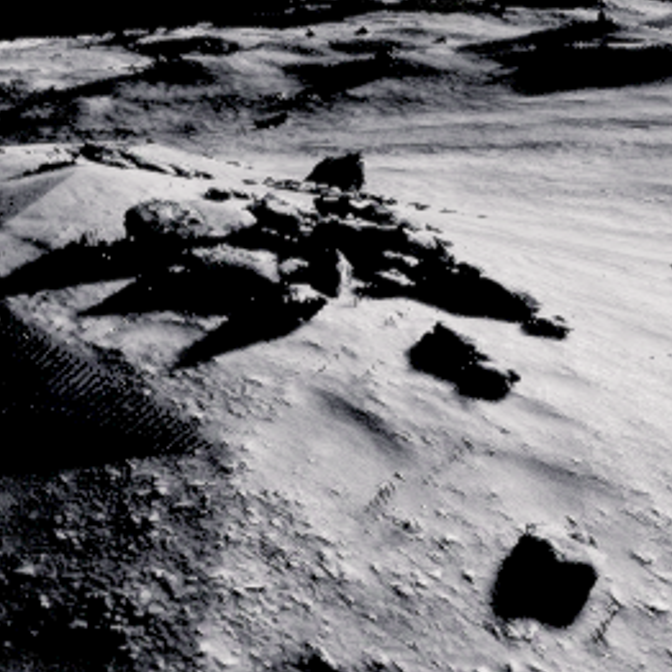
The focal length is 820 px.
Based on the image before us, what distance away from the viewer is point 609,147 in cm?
7370

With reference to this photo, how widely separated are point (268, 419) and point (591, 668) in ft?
9.80

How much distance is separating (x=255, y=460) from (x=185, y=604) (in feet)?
4.79

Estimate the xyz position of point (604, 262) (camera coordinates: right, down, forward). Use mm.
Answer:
(6287, -1873, 19881)

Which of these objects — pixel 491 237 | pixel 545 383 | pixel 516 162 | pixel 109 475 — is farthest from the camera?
pixel 516 162

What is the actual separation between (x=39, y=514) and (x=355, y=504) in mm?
2294

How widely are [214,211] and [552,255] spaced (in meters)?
9.91

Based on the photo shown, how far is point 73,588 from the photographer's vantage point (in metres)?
5.52

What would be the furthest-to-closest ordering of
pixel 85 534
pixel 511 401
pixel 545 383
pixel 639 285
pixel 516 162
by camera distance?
pixel 516 162 > pixel 639 285 > pixel 545 383 > pixel 511 401 > pixel 85 534

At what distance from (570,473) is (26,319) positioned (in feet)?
18.2

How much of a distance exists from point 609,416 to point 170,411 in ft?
13.8

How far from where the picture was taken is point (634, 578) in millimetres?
6155

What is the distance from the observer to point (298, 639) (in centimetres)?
512

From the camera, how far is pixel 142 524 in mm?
5996

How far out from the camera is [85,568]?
18.6 feet

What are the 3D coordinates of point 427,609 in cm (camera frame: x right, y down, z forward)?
(53, 159, 550)

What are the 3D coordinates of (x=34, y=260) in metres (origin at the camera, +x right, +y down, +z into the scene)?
(-3.89, -1.00, 10.35)

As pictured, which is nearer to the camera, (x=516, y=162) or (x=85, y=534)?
(x=85, y=534)

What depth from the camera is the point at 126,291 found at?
9.58 metres

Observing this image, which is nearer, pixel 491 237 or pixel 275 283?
pixel 275 283

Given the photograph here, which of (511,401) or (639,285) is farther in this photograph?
(639,285)

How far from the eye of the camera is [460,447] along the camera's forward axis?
24.0 ft

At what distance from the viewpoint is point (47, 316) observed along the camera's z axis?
8.72 metres
